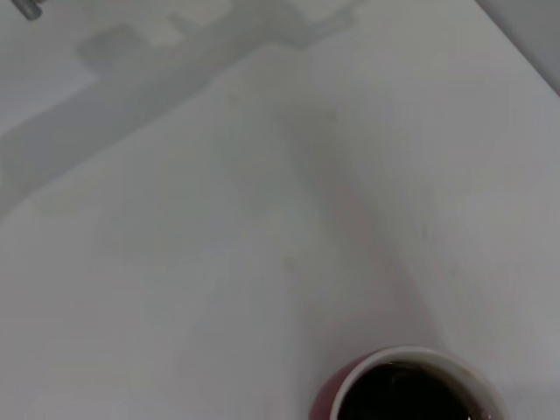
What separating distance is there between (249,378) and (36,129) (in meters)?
0.24

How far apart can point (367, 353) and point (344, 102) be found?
0.19m

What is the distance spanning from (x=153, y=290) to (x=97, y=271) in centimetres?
3.9

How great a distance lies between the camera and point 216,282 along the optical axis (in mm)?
338

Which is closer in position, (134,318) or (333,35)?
(134,318)

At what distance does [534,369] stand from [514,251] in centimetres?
7.6

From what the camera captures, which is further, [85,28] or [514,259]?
[85,28]

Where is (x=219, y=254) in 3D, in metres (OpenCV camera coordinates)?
(-0.044, 0.028, 0.347)

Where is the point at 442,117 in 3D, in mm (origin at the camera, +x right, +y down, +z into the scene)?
(118, -71, 403)

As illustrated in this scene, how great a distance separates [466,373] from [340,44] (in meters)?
0.29

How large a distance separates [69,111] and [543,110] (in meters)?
0.36

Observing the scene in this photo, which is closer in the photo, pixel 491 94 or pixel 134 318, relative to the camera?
pixel 134 318

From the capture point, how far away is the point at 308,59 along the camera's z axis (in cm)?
42.7

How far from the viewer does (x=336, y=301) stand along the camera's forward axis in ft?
1.10

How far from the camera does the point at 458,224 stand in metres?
0.36

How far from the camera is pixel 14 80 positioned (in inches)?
16.06

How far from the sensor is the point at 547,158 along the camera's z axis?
1.275ft

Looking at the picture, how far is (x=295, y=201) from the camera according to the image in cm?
36.7

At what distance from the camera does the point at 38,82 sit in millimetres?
408

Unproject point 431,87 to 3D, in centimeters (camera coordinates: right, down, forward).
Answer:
(11.4, -9.6, 41.6)

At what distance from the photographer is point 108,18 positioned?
440 mm
